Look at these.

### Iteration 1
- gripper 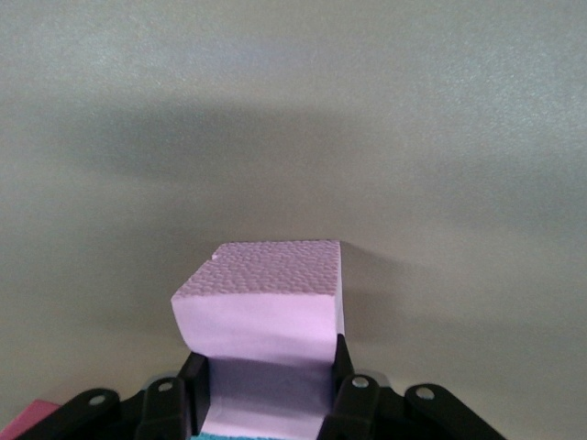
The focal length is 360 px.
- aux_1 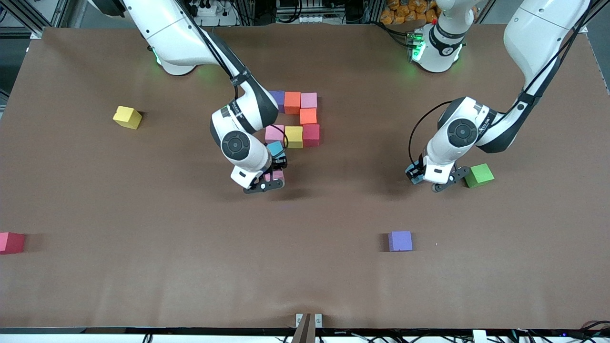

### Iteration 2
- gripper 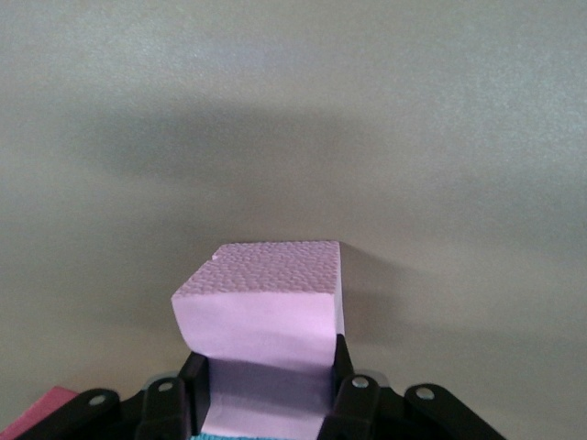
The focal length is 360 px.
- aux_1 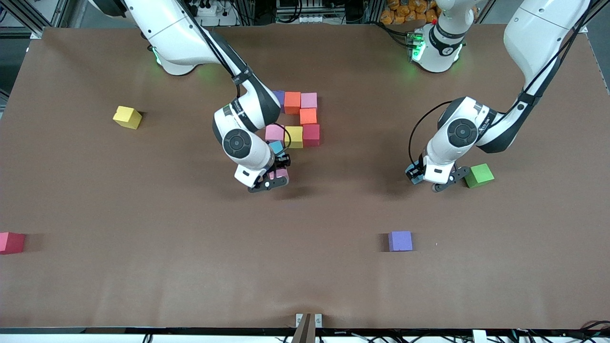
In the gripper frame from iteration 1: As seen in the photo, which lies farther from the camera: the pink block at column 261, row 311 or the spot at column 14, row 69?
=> the spot at column 14, row 69

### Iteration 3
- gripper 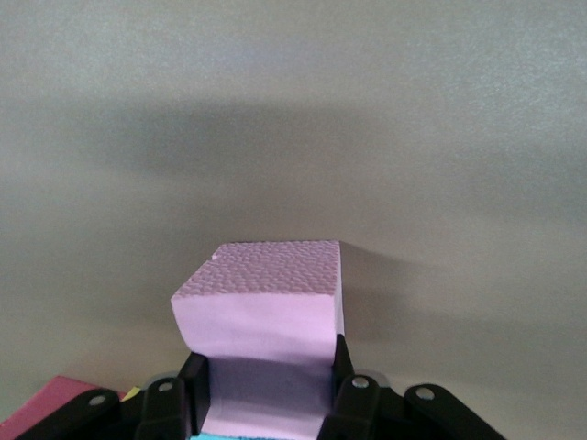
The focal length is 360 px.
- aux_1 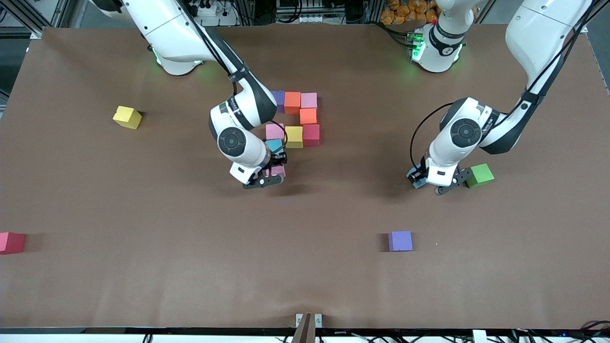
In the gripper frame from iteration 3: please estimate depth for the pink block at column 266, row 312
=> roughly 12.1 cm
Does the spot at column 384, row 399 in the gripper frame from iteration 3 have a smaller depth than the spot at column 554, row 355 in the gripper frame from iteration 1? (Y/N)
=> Y
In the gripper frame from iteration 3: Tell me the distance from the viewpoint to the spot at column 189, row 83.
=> roughly 16.3 cm
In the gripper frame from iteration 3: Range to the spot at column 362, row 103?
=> roughly 15.1 cm
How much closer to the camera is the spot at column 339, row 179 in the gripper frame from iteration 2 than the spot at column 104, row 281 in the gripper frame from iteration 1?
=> 3.5 cm
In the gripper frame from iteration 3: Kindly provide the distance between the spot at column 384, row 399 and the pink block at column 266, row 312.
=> roughly 4.7 cm
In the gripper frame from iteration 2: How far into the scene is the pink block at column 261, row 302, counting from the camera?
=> roughly 12.1 cm
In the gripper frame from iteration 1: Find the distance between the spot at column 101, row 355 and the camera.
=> roughly 21.6 cm
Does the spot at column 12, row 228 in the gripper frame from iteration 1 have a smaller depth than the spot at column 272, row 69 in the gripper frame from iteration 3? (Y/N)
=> N
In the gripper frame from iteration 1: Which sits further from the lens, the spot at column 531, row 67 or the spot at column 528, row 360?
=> the spot at column 528, row 360
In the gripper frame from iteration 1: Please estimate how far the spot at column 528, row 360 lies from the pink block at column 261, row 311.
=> roughly 14.4 cm
